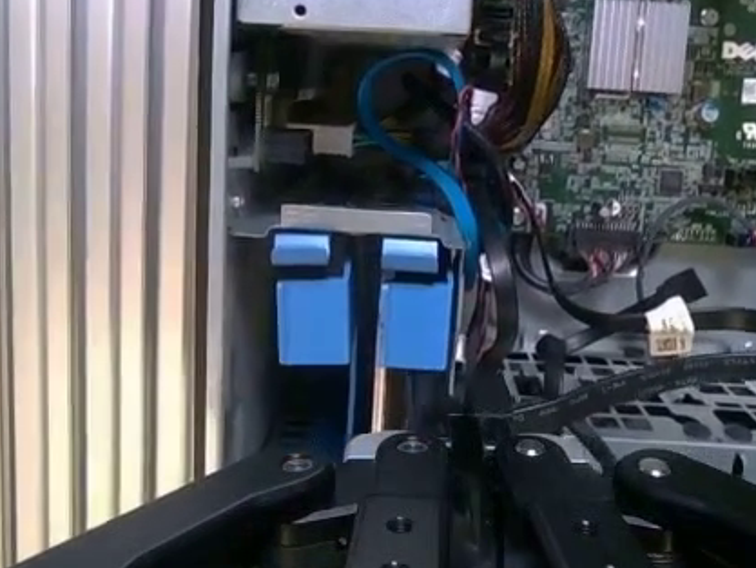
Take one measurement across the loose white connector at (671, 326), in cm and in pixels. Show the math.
True size ≈ 2.0 cm
Edges: (645, 329), (692, 325)
Size in the image = √((692 − 645)² + (329 − 325)²) = 47 px
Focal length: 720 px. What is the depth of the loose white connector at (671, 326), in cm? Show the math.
Distance = focal length × true size / size in the image = 720 × 2.0 / 47 = 30.6 cm
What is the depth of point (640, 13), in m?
0.32
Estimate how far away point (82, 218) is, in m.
0.37
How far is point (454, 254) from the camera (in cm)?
21.8
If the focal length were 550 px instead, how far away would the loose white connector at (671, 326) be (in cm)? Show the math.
Distance = focal length × true size / size in the image = 550 × 2.0 / 47 = 23.4 cm
